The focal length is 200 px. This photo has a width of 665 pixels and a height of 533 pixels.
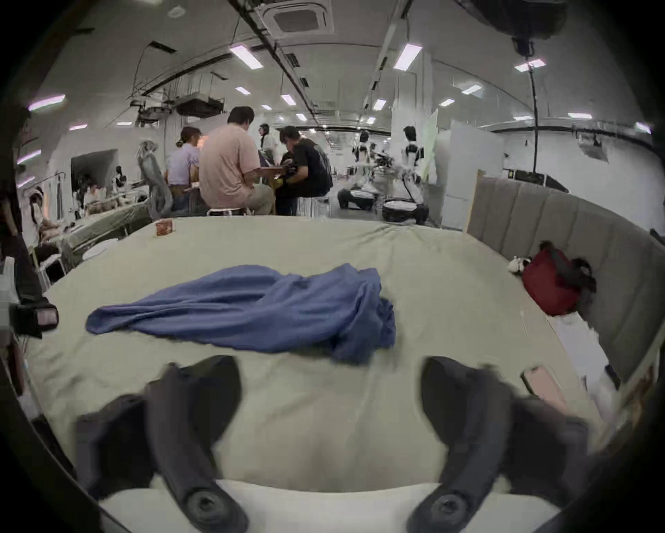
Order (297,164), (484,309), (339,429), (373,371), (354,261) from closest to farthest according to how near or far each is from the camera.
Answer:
(339,429) < (373,371) < (484,309) < (354,261) < (297,164)

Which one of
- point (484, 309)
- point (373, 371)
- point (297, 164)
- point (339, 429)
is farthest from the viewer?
point (297, 164)

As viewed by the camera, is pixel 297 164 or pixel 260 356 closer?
pixel 260 356

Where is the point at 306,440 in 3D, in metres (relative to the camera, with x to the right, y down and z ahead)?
(-0.026, 0.179, 0.150)

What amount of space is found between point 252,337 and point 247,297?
0.096 meters

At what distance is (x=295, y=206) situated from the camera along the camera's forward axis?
200.1 cm

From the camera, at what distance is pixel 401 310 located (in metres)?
0.344

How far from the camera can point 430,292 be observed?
0.396 m

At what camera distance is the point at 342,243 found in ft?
1.945

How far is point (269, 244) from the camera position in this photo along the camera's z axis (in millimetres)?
556

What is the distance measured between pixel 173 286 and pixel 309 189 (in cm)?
173.0

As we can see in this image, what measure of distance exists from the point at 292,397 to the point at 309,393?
0.021 metres

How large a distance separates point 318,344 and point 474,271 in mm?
493

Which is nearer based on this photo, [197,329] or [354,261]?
[197,329]

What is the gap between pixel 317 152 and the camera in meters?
1.668

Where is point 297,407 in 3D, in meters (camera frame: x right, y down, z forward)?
(-0.039, 0.160, 0.185)

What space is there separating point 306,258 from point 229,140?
131.3 centimetres

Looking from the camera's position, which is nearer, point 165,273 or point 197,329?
point 197,329

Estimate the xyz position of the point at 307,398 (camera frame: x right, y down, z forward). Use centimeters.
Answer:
(-2.9, 15.5, 19.7)

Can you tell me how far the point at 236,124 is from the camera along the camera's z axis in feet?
4.164

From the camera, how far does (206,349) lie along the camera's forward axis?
0.769 ft

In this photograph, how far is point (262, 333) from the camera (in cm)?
25.8

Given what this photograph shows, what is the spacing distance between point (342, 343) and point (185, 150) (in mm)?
2196
